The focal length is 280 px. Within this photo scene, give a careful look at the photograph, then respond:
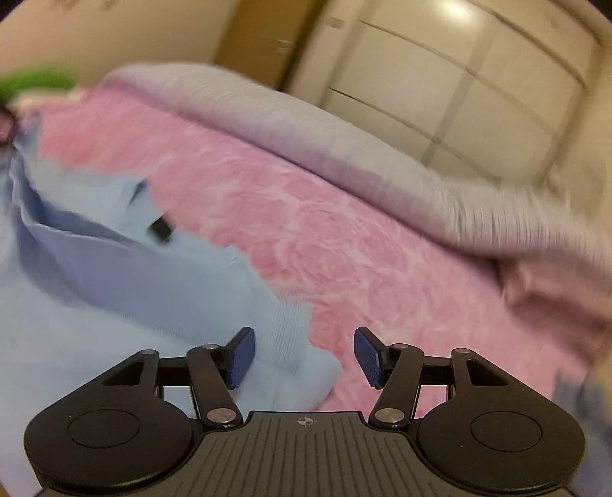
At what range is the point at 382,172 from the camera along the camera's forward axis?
625 millimetres

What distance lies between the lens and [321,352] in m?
0.240

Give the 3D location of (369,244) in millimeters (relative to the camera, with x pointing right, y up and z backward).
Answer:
(107, 35, -475)

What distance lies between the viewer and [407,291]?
1.312ft

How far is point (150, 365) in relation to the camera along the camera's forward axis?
7.6 cm

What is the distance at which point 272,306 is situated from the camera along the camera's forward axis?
26.3 centimetres

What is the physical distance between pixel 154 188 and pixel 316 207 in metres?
0.284

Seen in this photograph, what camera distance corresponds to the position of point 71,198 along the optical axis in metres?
0.252

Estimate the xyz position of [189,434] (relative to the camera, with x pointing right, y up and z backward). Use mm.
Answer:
(-25, -36, -49)

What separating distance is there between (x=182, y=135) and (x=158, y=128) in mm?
74

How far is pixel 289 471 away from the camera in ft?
0.137

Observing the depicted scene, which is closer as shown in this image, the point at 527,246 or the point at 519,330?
the point at 519,330

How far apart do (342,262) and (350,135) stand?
49.7 cm

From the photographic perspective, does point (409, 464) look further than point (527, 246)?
No

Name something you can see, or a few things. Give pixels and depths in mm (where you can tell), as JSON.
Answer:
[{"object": "green cloth", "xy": [36, 82]}, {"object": "bed stand cream cupboard doors", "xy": [451, 88], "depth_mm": 1411}]

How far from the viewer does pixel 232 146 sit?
2.075 ft

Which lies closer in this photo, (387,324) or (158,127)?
(387,324)

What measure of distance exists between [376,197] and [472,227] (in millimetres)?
242
